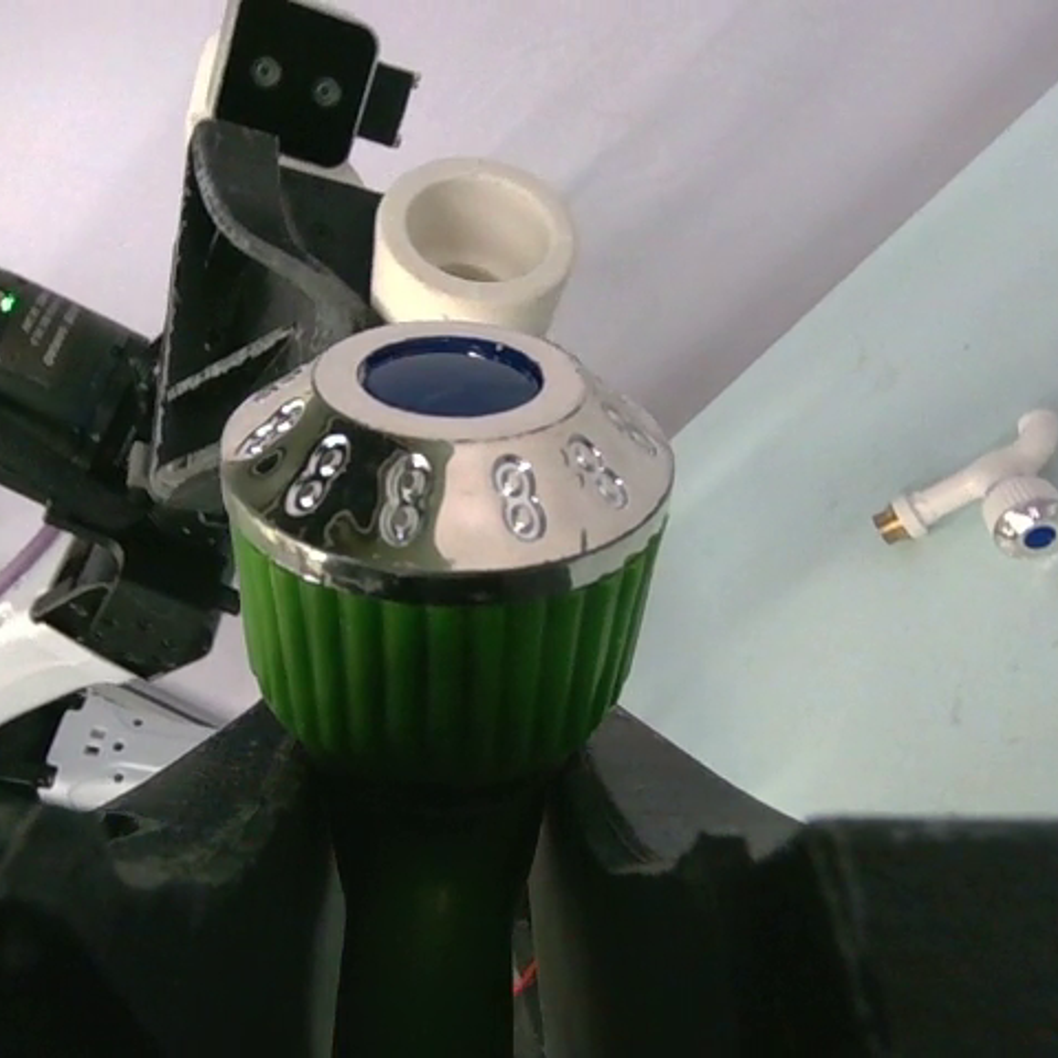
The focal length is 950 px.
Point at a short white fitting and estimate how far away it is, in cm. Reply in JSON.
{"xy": [477, 232], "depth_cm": 16.5}
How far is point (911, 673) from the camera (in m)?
0.519
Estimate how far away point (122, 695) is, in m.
0.569
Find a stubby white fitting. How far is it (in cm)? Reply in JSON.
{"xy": [1021, 501], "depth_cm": 48.3}
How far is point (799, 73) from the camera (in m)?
0.679
